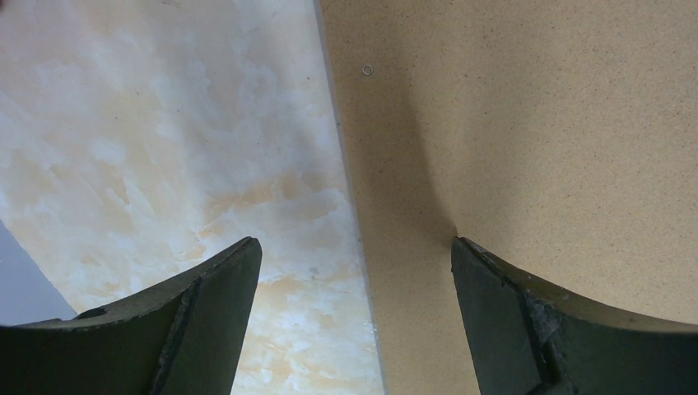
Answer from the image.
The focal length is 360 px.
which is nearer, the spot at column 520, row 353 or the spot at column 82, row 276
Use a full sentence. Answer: For the spot at column 520, row 353 versus the spot at column 82, row 276, closer to the camera is the spot at column 520, row 353.
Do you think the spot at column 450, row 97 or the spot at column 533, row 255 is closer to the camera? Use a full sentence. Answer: Looking at the spot at column 450, row 97 and the spot at column 533, row 255, the camera sits closer to the spot at column 450, row 97.
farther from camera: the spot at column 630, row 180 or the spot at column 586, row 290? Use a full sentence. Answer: Of the spot at column 630, row 180 and the spot at column 586, row 290, the camera is farther from the spot at column 586, row 290.
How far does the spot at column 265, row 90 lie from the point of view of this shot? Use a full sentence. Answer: The spot at column 265, row 90 appears at a camera distance of 138 mm.
